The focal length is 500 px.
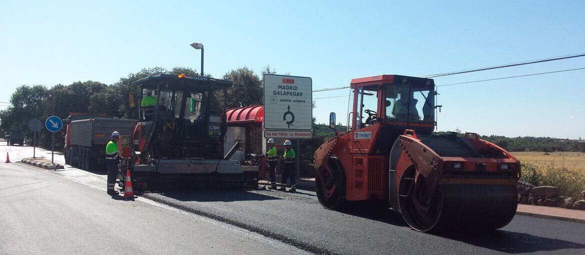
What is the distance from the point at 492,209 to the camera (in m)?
7.11

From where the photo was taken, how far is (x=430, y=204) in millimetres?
7402

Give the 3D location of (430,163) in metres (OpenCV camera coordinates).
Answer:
(1.99, 0.52, 7.16)

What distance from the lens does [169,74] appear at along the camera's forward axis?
13.0 meters

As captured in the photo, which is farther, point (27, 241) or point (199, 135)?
point (199, 135)

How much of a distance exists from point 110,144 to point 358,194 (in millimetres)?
7176

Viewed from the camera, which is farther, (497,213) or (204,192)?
(204,192)

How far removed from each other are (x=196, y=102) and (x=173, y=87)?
29.1 inches

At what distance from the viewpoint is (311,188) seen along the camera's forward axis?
15664 millimetres

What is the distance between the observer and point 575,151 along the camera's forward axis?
47.8m

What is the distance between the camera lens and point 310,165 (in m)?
19.0

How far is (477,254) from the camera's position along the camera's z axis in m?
6.12

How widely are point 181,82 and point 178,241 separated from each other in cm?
719

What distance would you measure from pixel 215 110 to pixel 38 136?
57155 mm

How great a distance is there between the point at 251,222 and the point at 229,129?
13093 mm

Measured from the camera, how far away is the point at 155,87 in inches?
526

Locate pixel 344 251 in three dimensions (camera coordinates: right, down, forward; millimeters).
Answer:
(641, 1536, 6133)

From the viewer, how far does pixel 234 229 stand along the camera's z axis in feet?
25.4

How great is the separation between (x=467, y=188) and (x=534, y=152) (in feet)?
137

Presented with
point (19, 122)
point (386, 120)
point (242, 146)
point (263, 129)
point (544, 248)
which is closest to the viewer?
point (544, 248)

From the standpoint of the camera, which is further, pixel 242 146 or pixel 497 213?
pixel 242 146

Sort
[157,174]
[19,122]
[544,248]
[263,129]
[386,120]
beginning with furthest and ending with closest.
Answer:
[19,122]
[263,129]
[157,174]
[386,120]
[544,248]

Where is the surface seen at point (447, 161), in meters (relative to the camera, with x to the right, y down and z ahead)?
(2.18, 0.49, 6.96)
